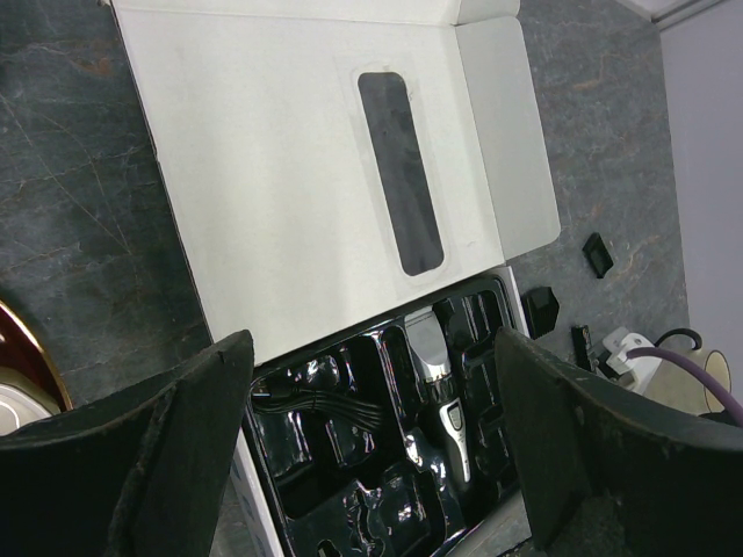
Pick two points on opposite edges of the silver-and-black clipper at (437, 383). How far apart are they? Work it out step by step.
Actual size ≈ 15.3 cm
Edges: (419, 311), (464, 489)
Apparent size = √((464 - 419)² + (489 - 311)²) = 184 px
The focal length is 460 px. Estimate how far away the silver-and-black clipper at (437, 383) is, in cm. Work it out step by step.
Distance = focal length × actual size / apparent size = 460 × 15.3 / 184 = 38.2 cm
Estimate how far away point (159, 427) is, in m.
0.084
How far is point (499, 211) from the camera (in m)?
0.396
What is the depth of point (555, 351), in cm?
54.4
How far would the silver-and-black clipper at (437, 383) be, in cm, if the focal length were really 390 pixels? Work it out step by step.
Distance = focal length × actual size / apparent size = 390 × 15.3 / 184 = 32.4 cm
